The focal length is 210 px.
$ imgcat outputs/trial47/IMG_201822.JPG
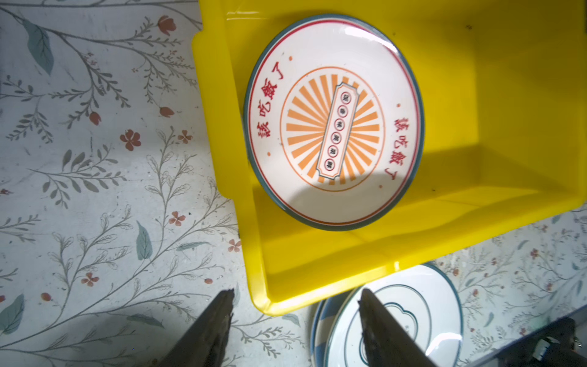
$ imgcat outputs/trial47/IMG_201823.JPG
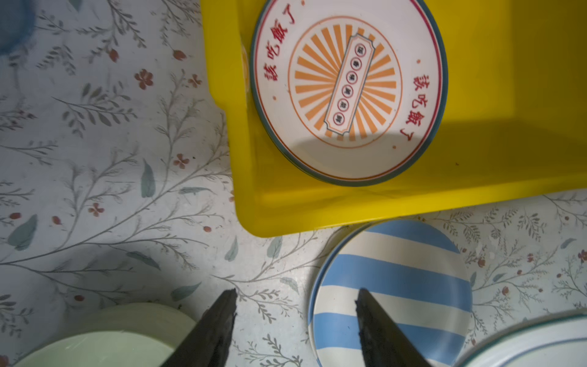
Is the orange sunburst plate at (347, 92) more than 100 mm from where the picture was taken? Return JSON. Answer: {"result": true}
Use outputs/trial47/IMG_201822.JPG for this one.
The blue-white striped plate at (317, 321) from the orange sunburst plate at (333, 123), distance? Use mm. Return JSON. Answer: {"result_mm": 209}
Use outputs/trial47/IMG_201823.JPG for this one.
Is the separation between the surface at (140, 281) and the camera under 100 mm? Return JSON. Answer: {"result": false}
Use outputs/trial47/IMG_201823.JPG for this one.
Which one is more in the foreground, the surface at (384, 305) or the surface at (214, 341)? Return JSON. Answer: {"result": "surface at (214, 341)"}
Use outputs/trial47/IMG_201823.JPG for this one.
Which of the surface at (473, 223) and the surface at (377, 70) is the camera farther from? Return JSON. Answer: {"result": "surface at (473, 223)"}
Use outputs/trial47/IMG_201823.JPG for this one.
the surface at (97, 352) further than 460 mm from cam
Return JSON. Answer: {"result": false}
